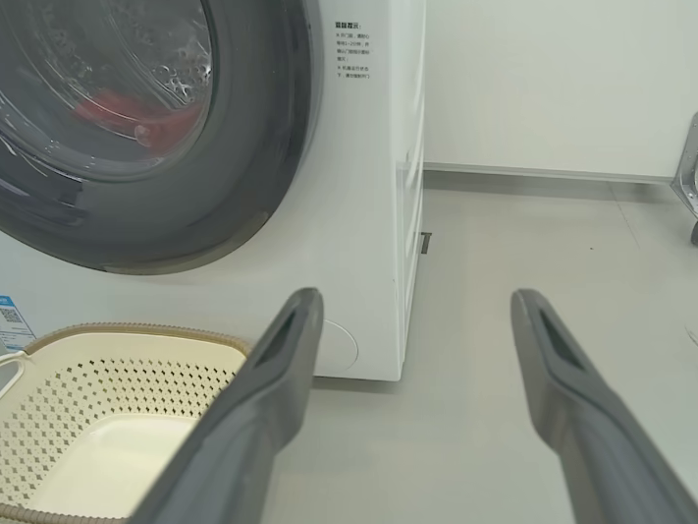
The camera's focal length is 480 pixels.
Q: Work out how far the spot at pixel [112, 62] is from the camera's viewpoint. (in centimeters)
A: Roughly 54.5 centimeters.
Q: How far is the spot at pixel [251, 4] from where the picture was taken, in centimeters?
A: Roughly 39.6 centimeters.
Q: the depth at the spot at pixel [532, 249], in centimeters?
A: Roughly 96.9 centimeters.
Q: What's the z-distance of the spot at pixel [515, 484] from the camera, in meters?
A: Roughly 0.546 meters.
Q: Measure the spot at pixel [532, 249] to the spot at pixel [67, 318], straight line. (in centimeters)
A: Roughly 81.4 centimeters.
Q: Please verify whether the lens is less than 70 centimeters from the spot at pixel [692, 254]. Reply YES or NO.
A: NO.
